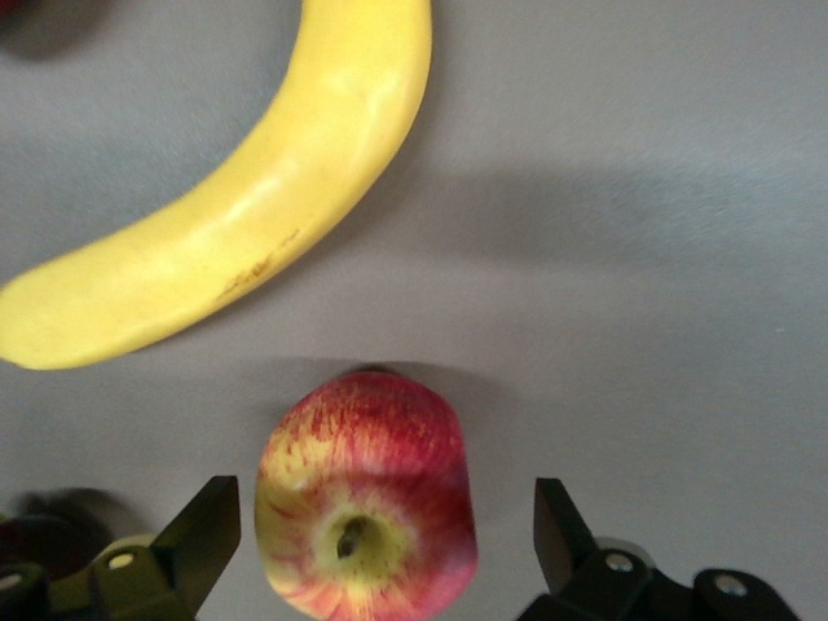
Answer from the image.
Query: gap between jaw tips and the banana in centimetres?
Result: I estimate 10.7 cm.
